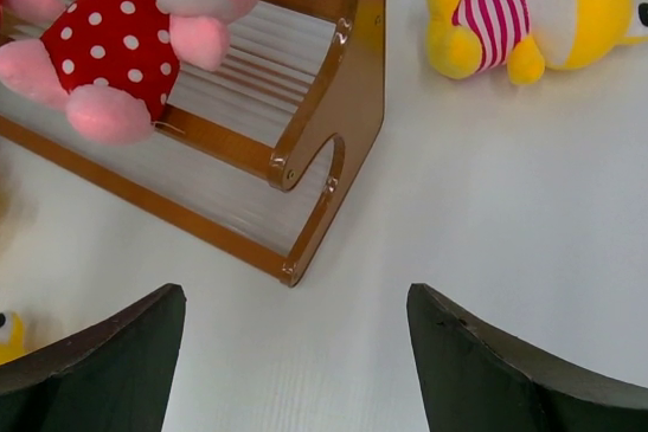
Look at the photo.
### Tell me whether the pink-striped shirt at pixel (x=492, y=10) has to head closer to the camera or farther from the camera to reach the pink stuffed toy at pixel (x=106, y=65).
Closer.

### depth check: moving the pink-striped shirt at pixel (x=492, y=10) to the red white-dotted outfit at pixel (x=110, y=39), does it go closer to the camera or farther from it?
Closer.

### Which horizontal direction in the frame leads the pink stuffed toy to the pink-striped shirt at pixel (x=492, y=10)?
Right.

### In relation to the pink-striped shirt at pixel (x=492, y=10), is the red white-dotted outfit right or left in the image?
Left.

